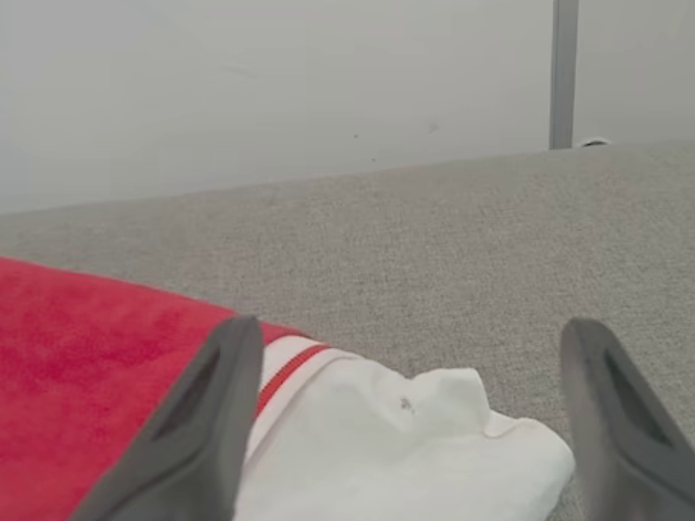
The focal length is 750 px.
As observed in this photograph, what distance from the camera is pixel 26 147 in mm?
593

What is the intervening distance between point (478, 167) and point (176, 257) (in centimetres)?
17.8

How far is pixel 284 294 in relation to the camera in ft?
1.074

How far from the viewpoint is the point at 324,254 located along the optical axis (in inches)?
14.02

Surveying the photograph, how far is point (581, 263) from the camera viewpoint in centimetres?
33.3

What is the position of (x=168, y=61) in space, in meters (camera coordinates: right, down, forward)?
(-0.133, -0.149, 0.569)

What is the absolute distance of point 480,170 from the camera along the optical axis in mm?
429

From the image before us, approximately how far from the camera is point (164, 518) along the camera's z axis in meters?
0.080

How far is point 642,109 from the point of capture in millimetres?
667

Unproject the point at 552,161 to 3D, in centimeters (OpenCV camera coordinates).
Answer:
(12.0, -5.8, 43.3)

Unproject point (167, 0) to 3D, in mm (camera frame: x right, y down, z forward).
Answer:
(-130, -188, 546)

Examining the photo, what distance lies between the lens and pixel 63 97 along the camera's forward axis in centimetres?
57.6

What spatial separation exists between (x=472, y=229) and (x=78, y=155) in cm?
36.5

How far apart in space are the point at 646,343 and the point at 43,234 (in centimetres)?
30.4

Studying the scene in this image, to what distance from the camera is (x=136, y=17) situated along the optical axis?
0.551 meters
